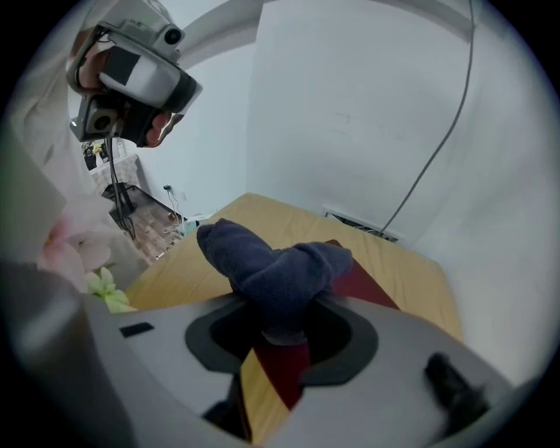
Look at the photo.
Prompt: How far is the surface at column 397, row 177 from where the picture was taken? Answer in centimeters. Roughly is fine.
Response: 31 cm

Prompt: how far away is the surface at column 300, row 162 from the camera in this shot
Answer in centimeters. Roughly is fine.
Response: 41 cm

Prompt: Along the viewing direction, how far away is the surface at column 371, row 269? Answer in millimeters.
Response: 211 mm

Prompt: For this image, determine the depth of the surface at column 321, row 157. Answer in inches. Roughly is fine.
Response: 15 in

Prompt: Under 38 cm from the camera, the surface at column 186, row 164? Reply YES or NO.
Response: NO

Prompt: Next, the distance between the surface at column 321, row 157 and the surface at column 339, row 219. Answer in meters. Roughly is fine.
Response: 0.23 m

